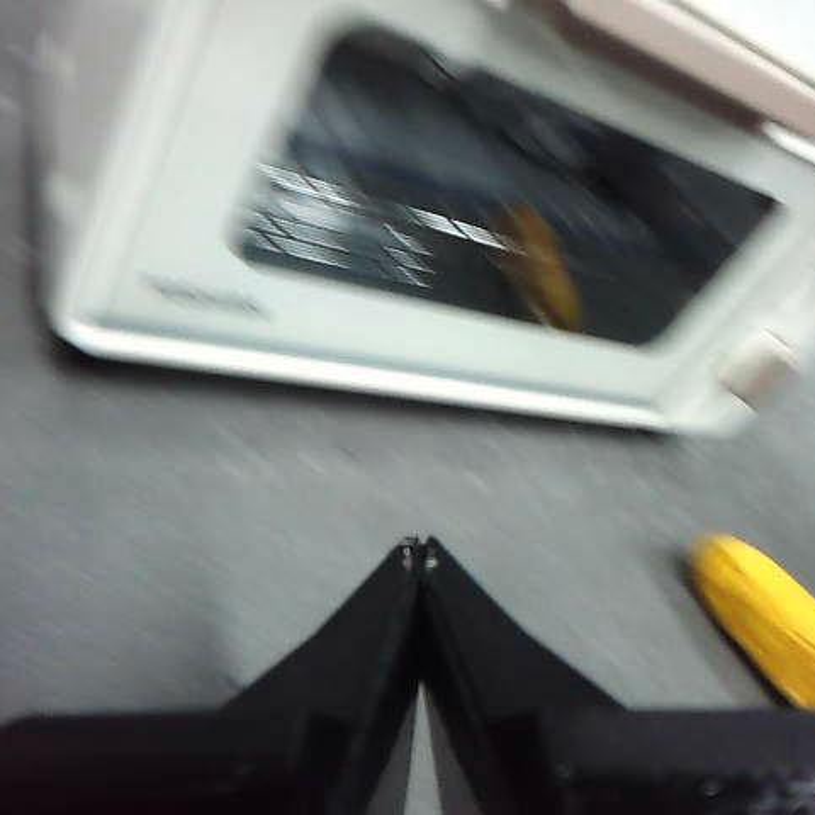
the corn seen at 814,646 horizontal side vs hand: right
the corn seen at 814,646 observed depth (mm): 318
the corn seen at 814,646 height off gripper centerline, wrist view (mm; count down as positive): 132
